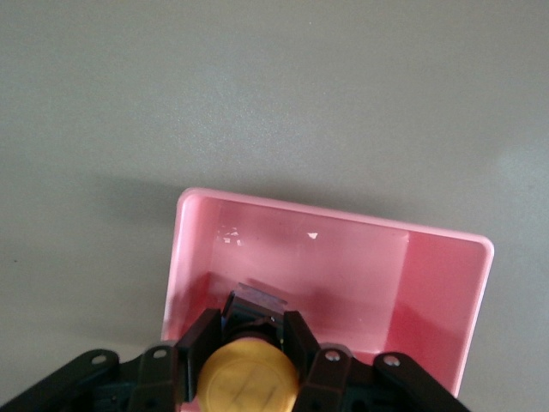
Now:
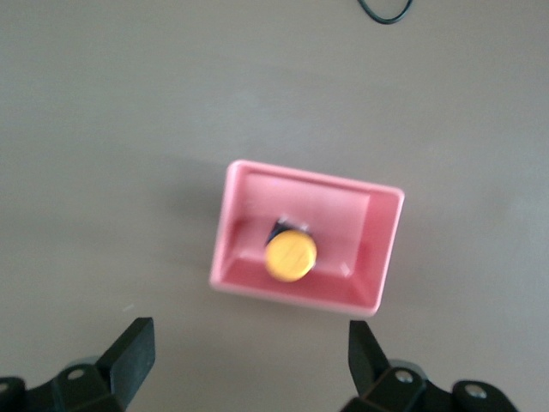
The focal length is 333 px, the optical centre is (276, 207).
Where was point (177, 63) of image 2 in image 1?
[102, 20]
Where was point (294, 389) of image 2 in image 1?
out of view
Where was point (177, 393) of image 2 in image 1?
out of view
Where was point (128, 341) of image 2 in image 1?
on the gripper
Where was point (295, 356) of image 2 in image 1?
out of view
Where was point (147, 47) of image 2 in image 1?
out of view
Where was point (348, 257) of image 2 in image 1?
[375, 327]
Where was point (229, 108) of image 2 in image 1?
[188, 96]
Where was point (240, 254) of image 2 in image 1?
hidden
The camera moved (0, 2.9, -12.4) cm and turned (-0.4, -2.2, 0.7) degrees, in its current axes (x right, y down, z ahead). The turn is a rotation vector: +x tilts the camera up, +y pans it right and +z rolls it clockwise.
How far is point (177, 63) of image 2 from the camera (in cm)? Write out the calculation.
Same point in image 1: (102, 20)
Lens distortion: small
Without the rotation = (102, 20) rotated by (0.4, 2.2, -0.7) degrees = (115, 23)
Disparity in x = 115 − 177 = -62 px
Pixels from centre = 115 − 276 = -161 px
Depth = (focal length × move right − pixels from centre × move ahead) / disparity = (333 × 0 − (-161) × (-12.4)) / (-62) = (0 − 1996.4) / (-62) = -1996.4 / (-62) = 32.2 cm
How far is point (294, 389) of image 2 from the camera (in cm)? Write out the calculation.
Same point in image 1: out of view, so can't triangulate
Estimated depth ≈ 36.6 cm
